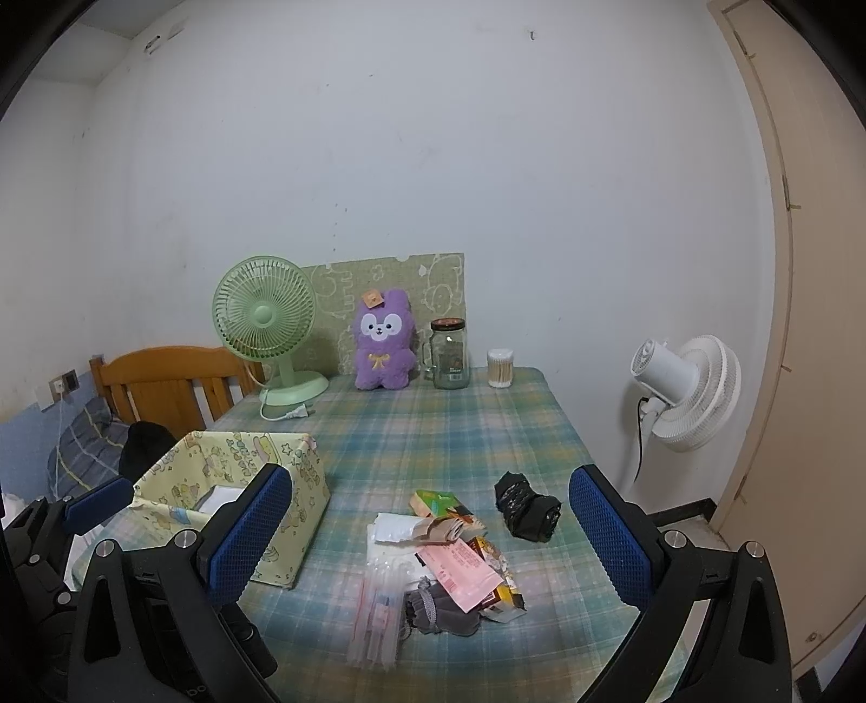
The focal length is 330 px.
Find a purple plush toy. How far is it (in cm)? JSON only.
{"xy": [383, 328], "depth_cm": 71.5}
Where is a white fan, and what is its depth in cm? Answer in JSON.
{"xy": [693, 384], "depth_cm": 57.8}
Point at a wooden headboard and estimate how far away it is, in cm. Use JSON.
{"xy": [149, 384], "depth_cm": 87.7}
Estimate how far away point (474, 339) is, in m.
0.797
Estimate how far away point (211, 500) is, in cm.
37.1
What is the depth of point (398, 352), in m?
0.720
